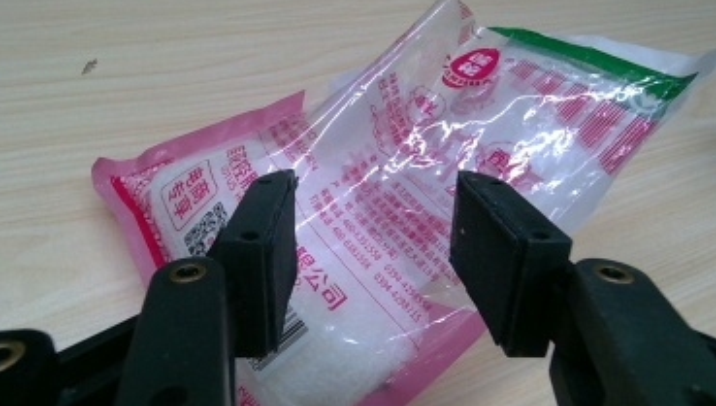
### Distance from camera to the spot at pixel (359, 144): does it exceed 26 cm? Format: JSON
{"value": false}

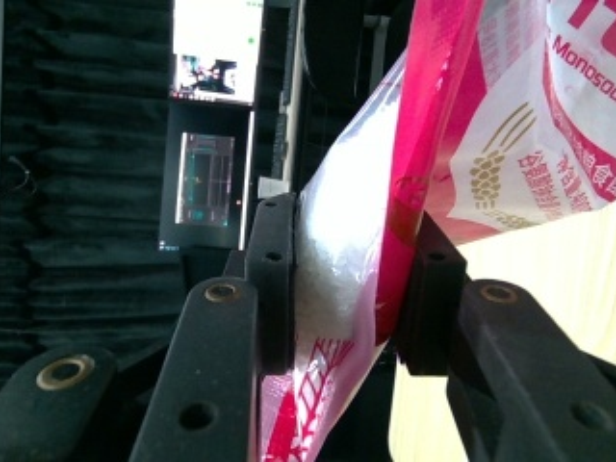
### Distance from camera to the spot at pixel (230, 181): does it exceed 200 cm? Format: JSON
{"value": false}

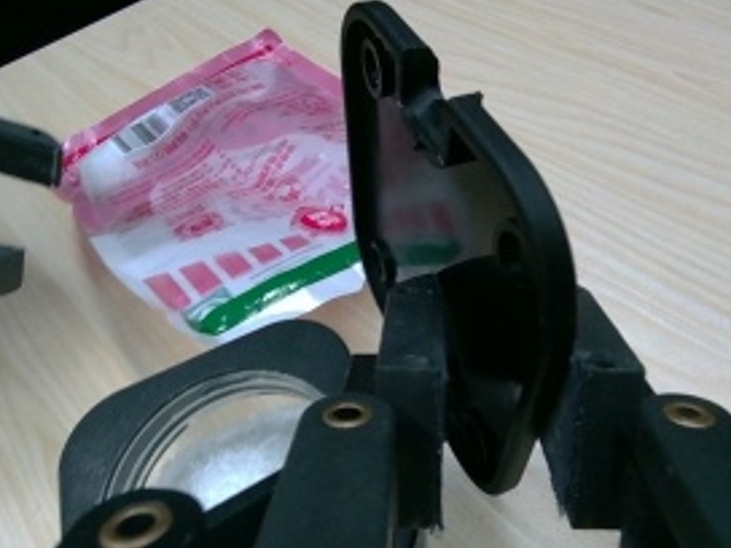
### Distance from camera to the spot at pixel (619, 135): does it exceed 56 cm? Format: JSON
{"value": false}

